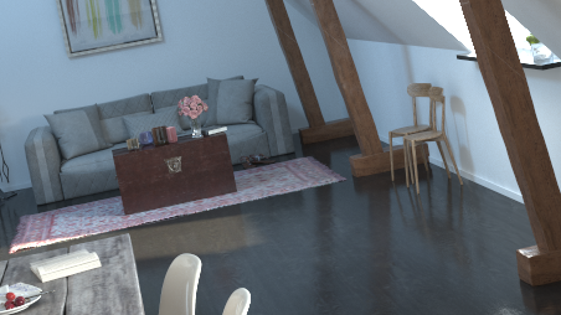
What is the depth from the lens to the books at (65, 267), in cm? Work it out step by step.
Edge pixels: (35, 275), (97, 255)
Physical span across the view ≈ 22.9 cm
Span in pixels = √((97 − 35)² + (275 − 255)²) = 65 px
Focal length ≈ 1100 px
Distance from the camera = focal length × physical span ÷ span in pixels = 1100 × 22.9 ÷ 65 = 387.5 cm
